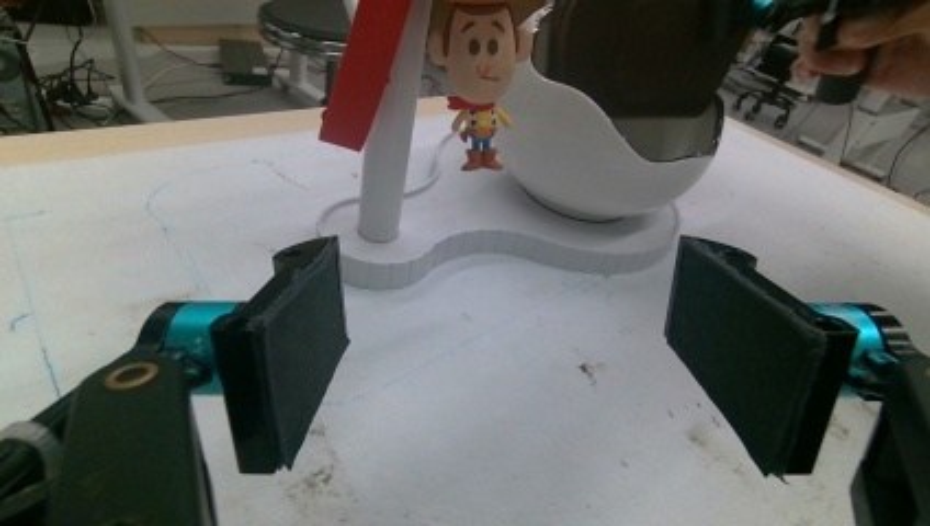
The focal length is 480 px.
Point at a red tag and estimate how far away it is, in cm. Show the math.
Position in the image: (363, 77)
Edges: (340, 62), (388, 77)
Span in pixels = √((388 − 340)² + (77 − 62)²) = 50 px
Real span ≈ 1.7 cm
Distance = focal length × real span ÷ span in pixels = 480 × 1.7 ÷ 50 = 16.3 cm
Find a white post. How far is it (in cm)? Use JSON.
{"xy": [384, 158], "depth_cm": 20.8}
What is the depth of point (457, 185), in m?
0.292
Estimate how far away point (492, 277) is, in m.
0.252
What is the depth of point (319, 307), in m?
0.089
